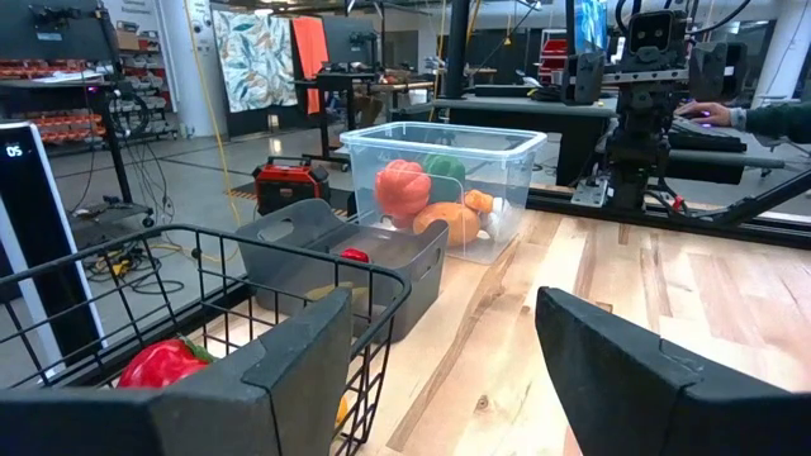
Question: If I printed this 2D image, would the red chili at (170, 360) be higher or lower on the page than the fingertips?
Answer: lower

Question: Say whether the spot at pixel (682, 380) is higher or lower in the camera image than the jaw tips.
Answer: lower

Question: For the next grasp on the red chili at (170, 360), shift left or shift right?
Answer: left

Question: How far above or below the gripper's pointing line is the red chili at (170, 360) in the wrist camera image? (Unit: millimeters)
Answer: down 109

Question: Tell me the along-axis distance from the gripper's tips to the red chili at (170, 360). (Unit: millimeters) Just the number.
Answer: 117

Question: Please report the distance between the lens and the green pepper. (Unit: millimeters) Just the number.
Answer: 498

